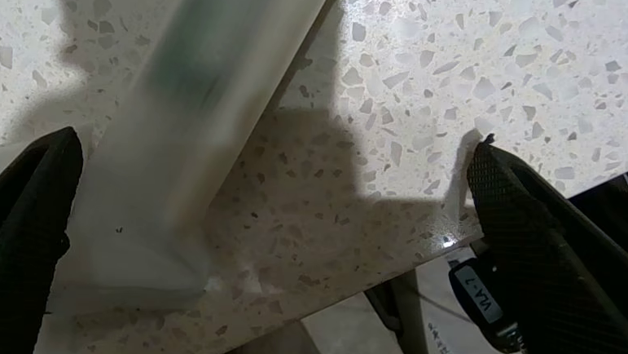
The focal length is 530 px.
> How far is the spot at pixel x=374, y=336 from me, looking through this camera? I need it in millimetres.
1266mm, roughly.
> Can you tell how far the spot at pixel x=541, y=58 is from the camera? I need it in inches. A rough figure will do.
Roughly 5in.
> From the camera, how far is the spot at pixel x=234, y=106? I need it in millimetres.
About 129mm.
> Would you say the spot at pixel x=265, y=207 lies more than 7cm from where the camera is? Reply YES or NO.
YES
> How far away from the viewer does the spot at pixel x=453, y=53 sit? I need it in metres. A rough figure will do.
The spot at pixel x=453, y=53 sits about 0.13m away.
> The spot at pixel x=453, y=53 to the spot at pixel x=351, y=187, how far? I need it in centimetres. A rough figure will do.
Roughly 4cm in a straight line.
